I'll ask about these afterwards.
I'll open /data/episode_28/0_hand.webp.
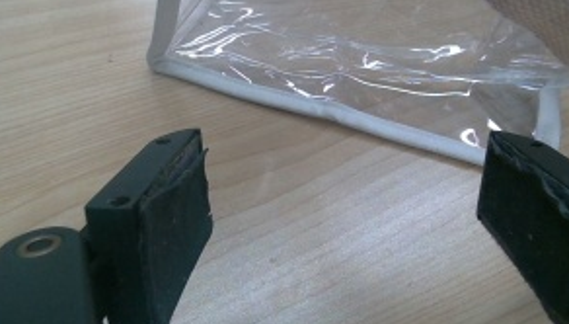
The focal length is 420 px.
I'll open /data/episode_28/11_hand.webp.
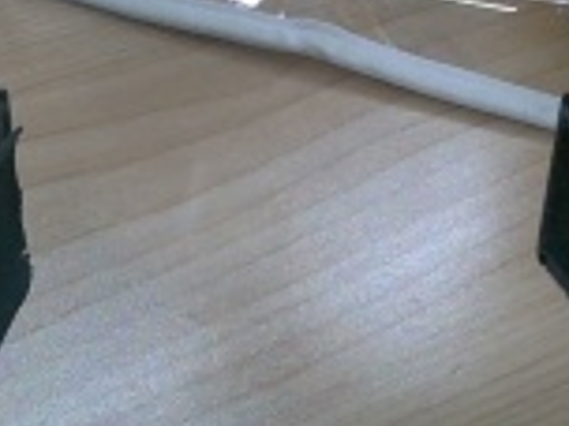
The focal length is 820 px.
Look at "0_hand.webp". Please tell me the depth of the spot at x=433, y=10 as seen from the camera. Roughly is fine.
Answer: That's 264 mm.
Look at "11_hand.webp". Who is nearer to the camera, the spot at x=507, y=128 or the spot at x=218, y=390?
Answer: The spot at x=218, y=390 is closer to the camera.
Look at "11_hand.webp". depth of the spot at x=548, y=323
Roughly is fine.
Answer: Roughly 185 mm from the viewpoint.
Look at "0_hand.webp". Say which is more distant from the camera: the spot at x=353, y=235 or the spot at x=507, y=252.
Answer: My answer is the spot at x=353, y=235.
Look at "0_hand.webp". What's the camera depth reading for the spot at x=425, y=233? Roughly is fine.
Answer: It's 182 mm away.
